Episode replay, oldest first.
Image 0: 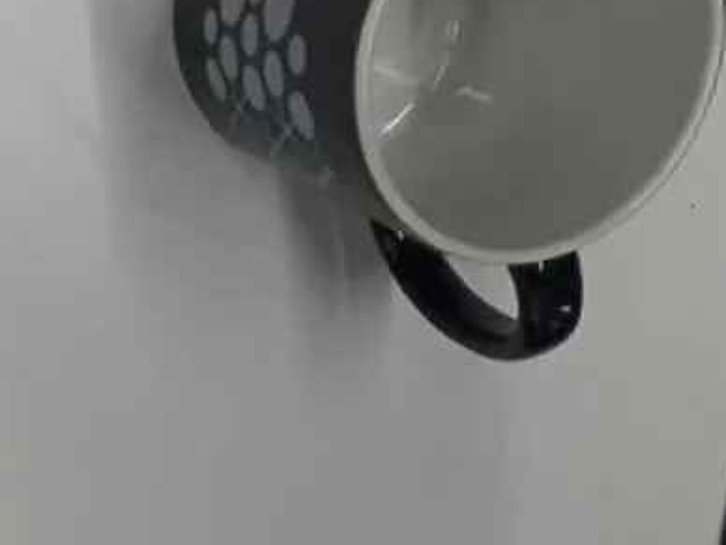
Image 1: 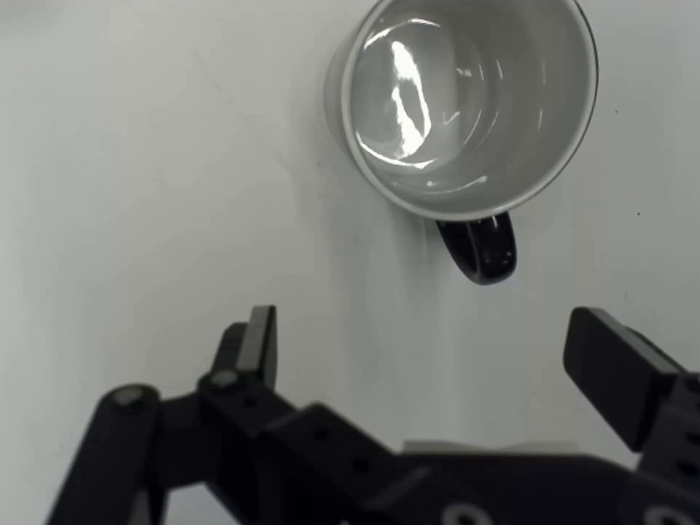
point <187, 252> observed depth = 0.284 metres
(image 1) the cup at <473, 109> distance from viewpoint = 0.277 metres
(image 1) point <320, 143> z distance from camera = 0.276 metres
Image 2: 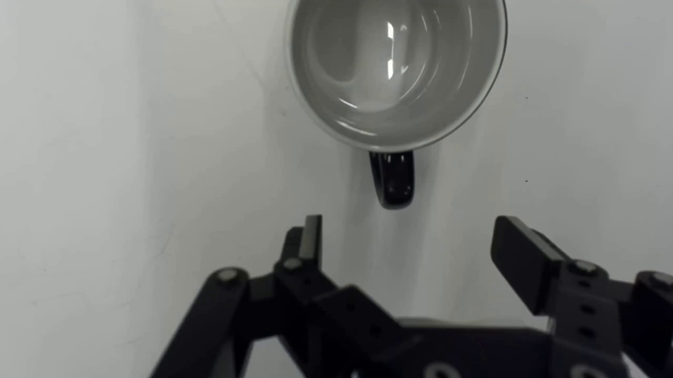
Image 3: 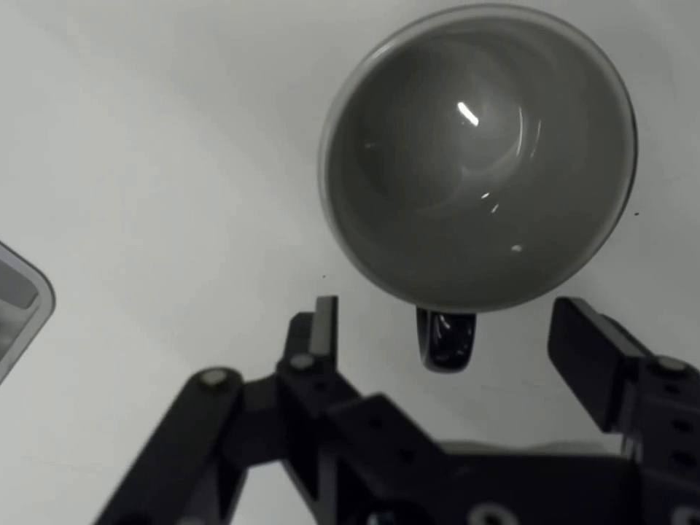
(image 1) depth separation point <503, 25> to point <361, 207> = 0.051 metres
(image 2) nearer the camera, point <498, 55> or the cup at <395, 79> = point <498, 55>
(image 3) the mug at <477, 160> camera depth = 0.223 metres
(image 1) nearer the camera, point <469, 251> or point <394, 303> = point <469, 251>
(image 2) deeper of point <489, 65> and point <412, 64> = point <412, 64>
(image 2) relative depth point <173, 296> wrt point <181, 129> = 0.038 metres
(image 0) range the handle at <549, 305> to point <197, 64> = 0.104 metres
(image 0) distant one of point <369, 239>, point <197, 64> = point <369, 239>
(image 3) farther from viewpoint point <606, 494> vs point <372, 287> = point <372, 287>
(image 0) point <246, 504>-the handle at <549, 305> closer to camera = the handle at <549, 305>
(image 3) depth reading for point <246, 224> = 0.253 metres
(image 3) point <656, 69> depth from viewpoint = 0.222 metres
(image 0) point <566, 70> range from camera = 0.340 metres
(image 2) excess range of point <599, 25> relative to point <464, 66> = 0.059 metres
